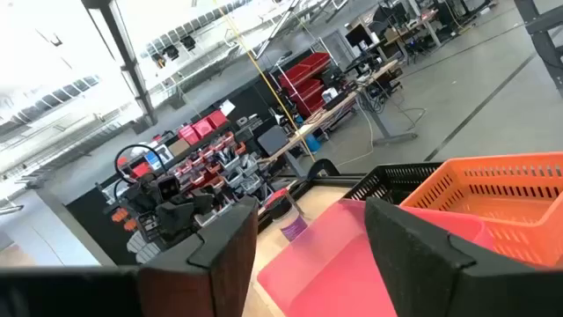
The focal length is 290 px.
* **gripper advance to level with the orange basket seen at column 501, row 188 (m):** 0.21
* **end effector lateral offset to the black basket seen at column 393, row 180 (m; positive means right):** 0.18
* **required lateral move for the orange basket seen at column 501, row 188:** right
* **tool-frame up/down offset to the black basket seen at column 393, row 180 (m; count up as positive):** -0.15
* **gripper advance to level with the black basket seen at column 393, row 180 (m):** 0.36
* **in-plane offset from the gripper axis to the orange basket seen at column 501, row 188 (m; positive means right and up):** [0.25, -0.09]
